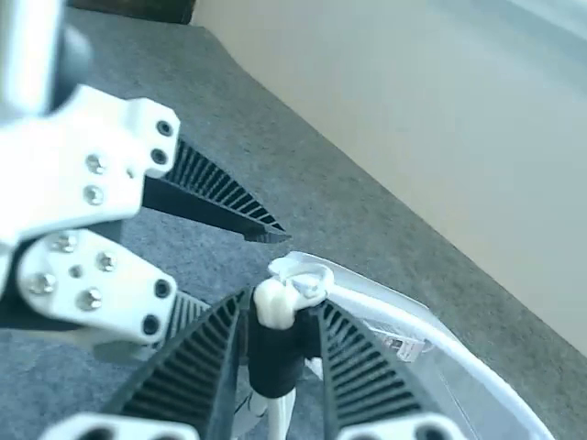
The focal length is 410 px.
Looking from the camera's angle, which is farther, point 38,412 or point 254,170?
point 254,170

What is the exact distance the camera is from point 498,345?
401mm

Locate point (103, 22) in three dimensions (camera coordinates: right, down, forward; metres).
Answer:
(-0.295, -0.290, 0.607)

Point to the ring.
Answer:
(301,269)

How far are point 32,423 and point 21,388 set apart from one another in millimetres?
20

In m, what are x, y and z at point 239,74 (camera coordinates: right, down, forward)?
(-0.103, -0.231, 0.656)

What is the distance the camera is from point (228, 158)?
1.502 feet

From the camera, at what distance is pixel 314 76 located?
1.867ft

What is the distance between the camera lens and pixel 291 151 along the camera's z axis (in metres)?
0.536

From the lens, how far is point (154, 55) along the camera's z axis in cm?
59.0

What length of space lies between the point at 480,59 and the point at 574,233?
0.203 metres

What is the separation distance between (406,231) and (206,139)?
0.258 m

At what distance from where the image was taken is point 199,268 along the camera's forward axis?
313mm

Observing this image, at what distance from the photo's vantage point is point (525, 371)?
0.385 metres

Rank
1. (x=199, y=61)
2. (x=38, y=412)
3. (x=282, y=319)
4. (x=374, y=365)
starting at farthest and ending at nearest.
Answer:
1. (x=199, y=61)
2. (x=38, y=412)
3. (x=282, y=319)
4. (x=374, y=365)

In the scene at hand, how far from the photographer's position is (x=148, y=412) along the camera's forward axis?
0.078m

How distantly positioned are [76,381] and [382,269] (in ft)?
0.929

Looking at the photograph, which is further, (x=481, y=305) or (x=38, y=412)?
(x=481, y=305)
